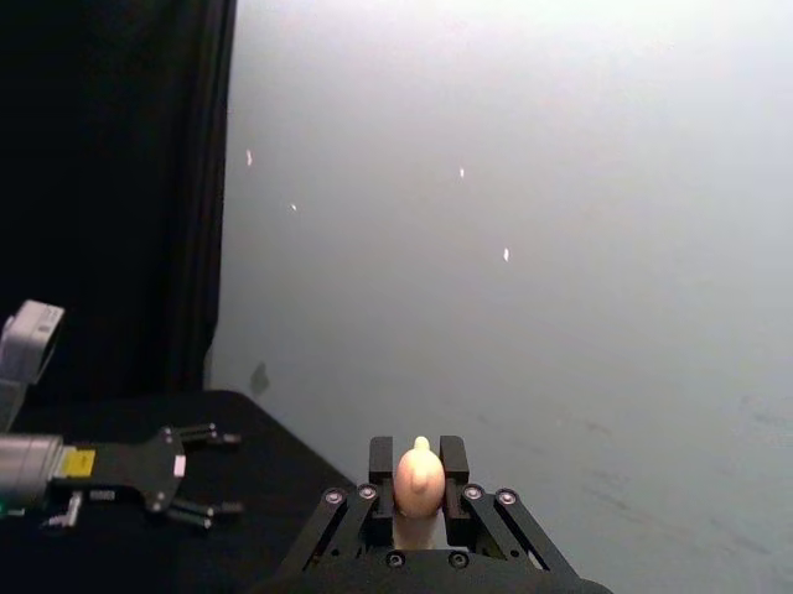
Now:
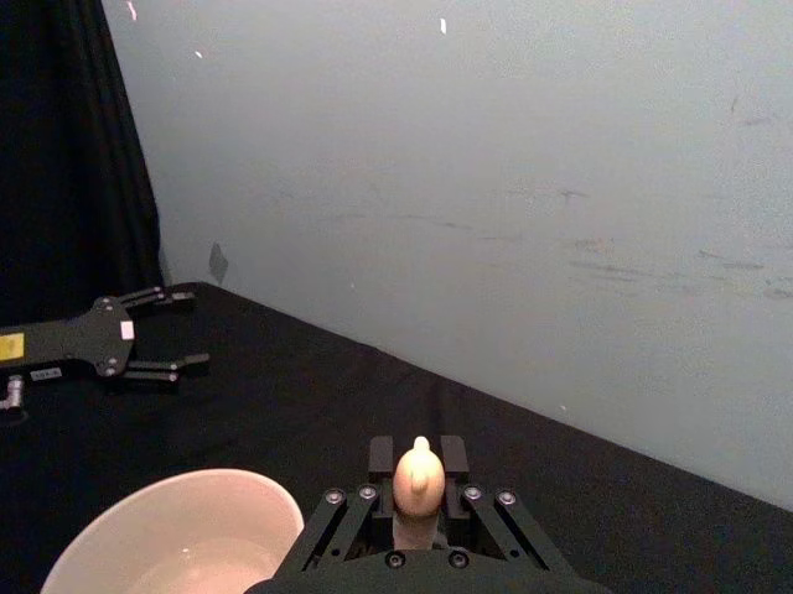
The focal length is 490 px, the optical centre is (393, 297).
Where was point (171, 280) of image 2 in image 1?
[211, 382]
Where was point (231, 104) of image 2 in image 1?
[310, 255]
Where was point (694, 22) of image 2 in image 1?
[716, 322]
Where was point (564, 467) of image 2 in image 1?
out of view
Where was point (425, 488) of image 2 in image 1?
moved
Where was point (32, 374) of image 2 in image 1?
[91, 493]
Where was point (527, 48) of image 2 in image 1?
[574, 295]
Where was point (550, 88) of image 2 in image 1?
[589, 333]
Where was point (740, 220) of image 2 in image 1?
[748, 501]
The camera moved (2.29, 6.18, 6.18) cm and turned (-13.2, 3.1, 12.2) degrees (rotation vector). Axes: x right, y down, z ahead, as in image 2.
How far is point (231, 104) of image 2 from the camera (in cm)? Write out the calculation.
Same point in image 1: (310, 255)
Lens distortion: small
With the camera's turn undone = (310, 255) rotated by (13.2, -3.1, -12.2) degrees = (258, 160)
Parallax in y = 160 - 104 = 56 px
Pixels from centre = 160 - 297 = -137 px
Depth = (focal length * move down - pixels from centre * move ahead) / parallax = (490 * 6.18 - (-137) * 6.18) / 56 = (3028.2 - (-846.66)) / 56 = 3874.86 / 56 = 69.2 cm
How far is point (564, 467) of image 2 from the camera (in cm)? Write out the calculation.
Same point in image 1: out of view, so can't triangulate
Depth by eye ≈ 41.2 cm
